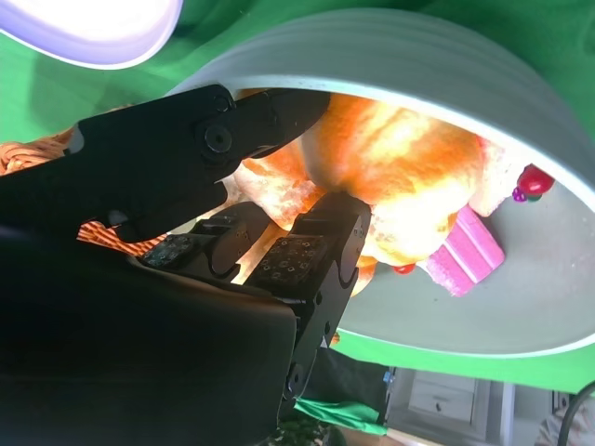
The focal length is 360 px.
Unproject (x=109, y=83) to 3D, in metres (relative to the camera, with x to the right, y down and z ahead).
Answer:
(-0.136, -0.098, 0.252)

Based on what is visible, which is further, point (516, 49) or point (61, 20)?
point (61, 20)

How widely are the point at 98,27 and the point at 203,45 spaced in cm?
6.0

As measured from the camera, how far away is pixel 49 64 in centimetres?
25.6

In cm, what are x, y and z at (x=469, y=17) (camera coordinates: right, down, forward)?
(6.6, -8.1, 14.2)

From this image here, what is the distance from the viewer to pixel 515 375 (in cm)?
47.0

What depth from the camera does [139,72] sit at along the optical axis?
23.0 cm

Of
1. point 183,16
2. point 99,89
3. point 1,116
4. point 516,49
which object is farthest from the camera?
point 1,116

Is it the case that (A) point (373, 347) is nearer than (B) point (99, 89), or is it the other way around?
(B) point (99, 89)

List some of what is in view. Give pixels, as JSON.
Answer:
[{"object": "bread", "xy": [410, 177]}, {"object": "bowl", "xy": [419, 55]}]

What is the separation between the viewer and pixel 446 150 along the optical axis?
0.374ft

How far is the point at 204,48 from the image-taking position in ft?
0.641

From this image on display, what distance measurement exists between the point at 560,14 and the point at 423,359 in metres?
0.505

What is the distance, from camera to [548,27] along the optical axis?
136 millimetres

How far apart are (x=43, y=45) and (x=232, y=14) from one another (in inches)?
4.82

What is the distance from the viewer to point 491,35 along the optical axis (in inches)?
5.72

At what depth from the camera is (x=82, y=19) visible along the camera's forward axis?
0.197 m
